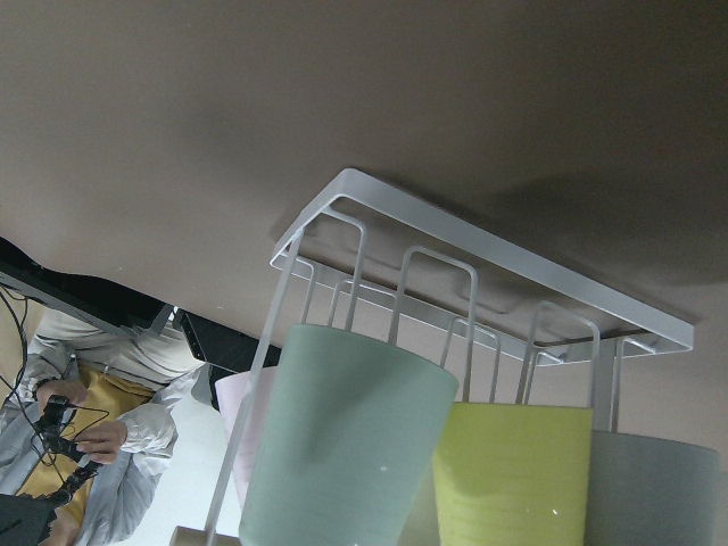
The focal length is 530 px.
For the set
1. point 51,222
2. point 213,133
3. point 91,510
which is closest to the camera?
point 213,133

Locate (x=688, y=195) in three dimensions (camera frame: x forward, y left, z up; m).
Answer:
(0.200, -0.123, 0.031)

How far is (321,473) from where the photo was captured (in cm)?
18.6

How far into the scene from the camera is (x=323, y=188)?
10.43 inches

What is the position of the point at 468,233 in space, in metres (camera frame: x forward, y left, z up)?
(0.257, -0.050, 0.021)

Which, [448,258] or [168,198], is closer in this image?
[448,258]

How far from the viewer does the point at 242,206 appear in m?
0.309

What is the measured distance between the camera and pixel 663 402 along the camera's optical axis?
0.481m

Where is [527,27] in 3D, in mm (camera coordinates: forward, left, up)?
(150, -46, 70)

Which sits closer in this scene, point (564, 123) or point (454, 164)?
point (564, 123)

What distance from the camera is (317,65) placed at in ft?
0.604

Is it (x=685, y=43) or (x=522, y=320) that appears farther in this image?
(x=522, y=320)

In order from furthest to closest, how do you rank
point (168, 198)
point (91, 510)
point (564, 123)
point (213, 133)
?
point (91, 510) > point (168, 198) > point (213, 133) > point (564, 123)

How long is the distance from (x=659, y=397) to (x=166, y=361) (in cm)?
131.2

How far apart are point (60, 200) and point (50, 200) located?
12 mm

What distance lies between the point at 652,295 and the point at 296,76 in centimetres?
21.9

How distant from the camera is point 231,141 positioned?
0.802 ft

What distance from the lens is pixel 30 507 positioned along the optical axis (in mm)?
1009

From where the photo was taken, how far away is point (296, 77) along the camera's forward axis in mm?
193

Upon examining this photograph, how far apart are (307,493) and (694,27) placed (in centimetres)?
18.3

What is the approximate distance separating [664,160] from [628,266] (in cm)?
8.9

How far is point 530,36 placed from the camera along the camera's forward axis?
152 millimetres
